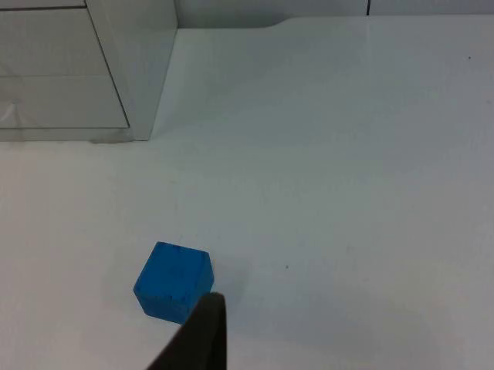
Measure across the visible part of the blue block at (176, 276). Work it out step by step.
Physical size ≈ 6.6 cm
Edges: (157, 316), (191, 249)
Size in pixels = sqrt((191 - 157)^2 + (316 - 249)^2) = 75 px
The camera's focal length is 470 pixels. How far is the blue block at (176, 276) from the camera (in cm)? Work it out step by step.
Distance = focal length * physical size / size in pixels = 470 * 6.6 / 75 = 41.4 cm
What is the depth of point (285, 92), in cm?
60.7
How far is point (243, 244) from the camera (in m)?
0.459
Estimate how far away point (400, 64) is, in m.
0.626
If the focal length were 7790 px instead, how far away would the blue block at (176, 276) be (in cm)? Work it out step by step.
Distance = focal length * physical size / size in pixels = 7790 * 6.6 / 75 = 685.5 cm
